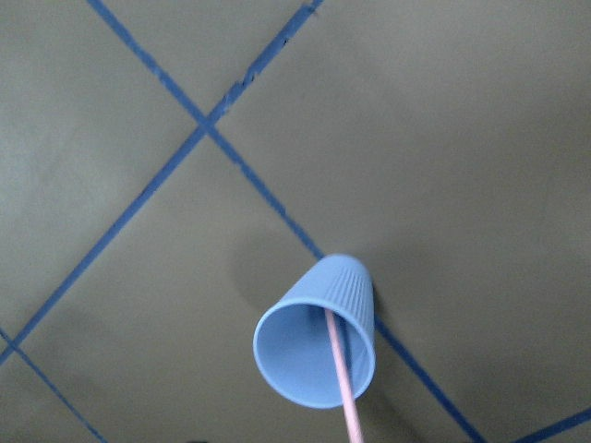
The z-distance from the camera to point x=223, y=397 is 456 mm.
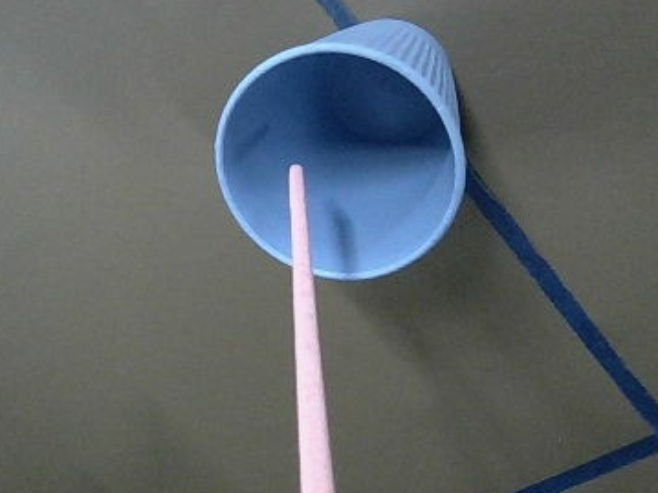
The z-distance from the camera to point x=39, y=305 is 467 mm.
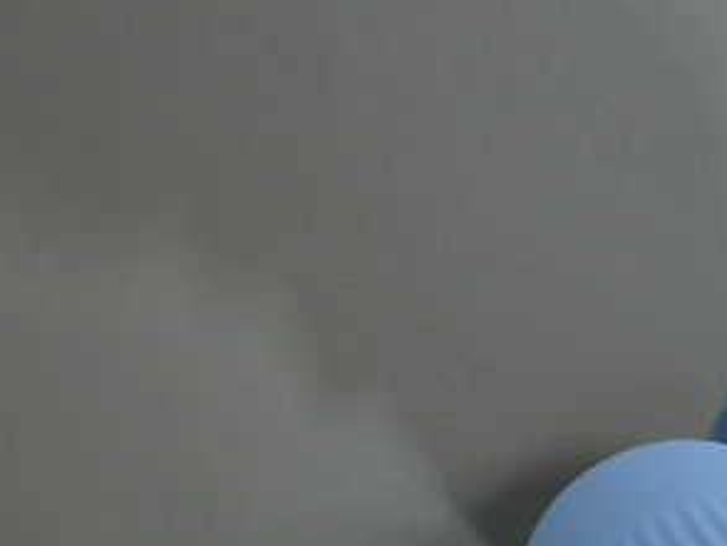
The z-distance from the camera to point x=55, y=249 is 206 mm.
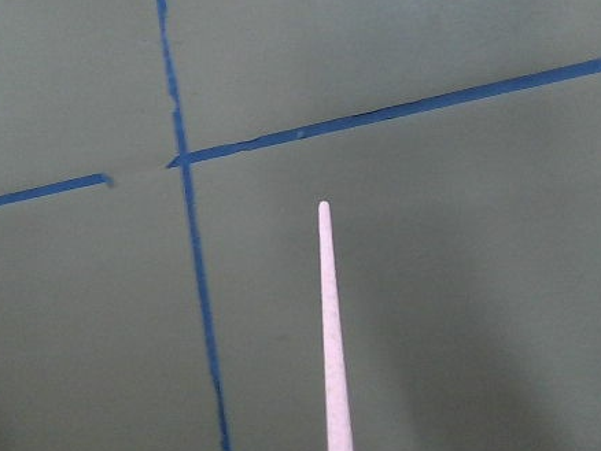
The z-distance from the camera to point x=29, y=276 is 626 mm.
